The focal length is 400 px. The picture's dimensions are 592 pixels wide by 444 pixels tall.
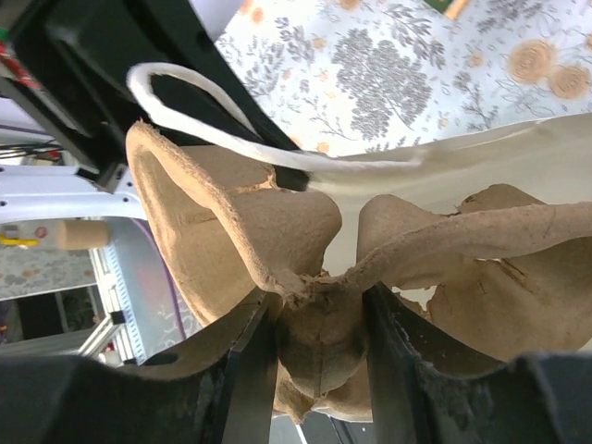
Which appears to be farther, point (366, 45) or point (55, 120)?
point (366, 45)

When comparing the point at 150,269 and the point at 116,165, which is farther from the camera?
the point at 150,269

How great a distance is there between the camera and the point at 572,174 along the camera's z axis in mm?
328

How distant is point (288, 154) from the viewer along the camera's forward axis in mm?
173

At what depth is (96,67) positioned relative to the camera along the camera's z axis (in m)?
0.127

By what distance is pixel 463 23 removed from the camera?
0.397 metres

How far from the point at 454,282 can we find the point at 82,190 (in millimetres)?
411

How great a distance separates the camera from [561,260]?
133mm

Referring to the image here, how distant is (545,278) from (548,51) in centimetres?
30.4

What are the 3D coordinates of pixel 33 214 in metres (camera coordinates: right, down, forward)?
(-0.267, -0.008, 0.426)

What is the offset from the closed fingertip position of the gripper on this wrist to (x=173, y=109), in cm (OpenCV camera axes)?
(-5.6, -6.2, 0.3)

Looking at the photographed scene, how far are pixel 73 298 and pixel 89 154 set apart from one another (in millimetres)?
2882

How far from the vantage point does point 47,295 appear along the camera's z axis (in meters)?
2.597

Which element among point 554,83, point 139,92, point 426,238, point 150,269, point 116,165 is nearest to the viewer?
point 426,238

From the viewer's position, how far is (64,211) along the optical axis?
1.441 feet

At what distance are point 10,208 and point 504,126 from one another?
0.487m

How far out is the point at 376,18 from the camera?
0.466 meters

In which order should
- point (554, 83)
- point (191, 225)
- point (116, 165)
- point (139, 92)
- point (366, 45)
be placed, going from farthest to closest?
point (366, 45) → point (554, 83) → point (116, 165) → point (191, 225) → point (139, 92)

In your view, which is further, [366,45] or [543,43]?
[366,45]

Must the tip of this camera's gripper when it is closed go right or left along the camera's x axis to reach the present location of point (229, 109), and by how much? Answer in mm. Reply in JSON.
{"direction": "left", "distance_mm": 38}

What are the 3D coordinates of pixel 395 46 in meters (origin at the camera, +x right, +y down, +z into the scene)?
(0.114, -0.200, 0.449)

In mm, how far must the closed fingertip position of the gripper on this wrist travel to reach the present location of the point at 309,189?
71

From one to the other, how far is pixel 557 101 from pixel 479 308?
28.5 centimetres

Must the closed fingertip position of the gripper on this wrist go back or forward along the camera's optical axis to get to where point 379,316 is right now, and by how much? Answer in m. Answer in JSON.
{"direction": "back", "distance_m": 0.052}

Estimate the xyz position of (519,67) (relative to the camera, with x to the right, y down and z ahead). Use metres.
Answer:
(0.211, -0.146, 0.361)

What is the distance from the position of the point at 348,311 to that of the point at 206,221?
78 mm

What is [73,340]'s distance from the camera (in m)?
2.056
